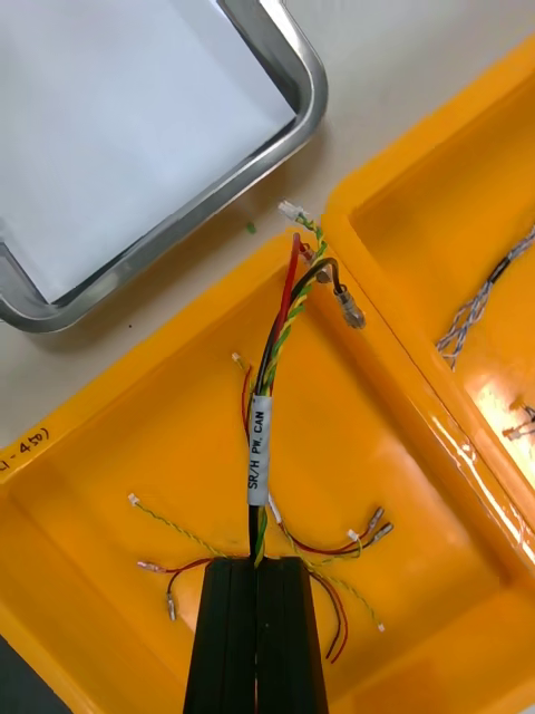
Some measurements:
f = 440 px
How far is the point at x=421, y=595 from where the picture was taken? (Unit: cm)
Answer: about 34.6 cm
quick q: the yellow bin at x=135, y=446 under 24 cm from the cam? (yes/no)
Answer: no
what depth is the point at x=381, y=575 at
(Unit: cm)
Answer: about 34.3 cm
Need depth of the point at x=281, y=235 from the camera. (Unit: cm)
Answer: about 24.4 cm
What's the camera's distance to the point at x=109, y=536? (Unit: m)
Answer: about 0.335 m
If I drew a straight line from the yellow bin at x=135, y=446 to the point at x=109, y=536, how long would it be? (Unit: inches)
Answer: about 2.9 in
